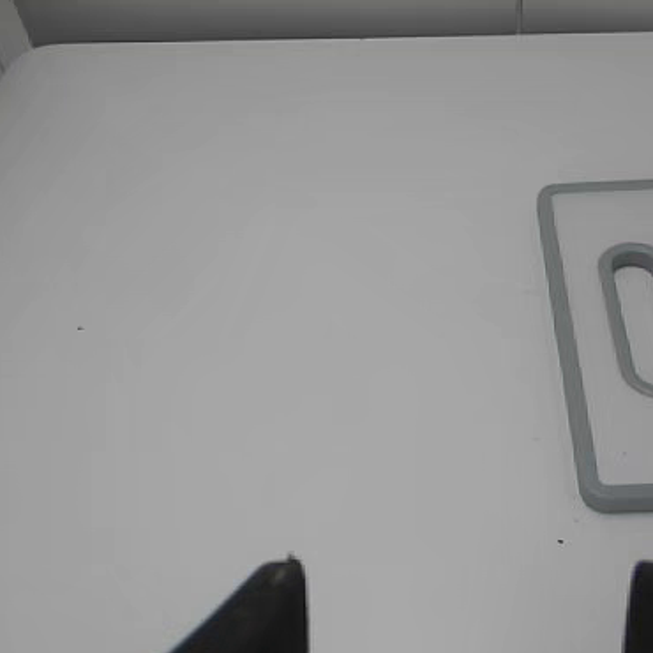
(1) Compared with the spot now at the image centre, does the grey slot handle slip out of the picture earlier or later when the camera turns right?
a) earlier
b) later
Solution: b
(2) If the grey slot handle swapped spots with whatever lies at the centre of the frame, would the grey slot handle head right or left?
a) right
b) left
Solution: b
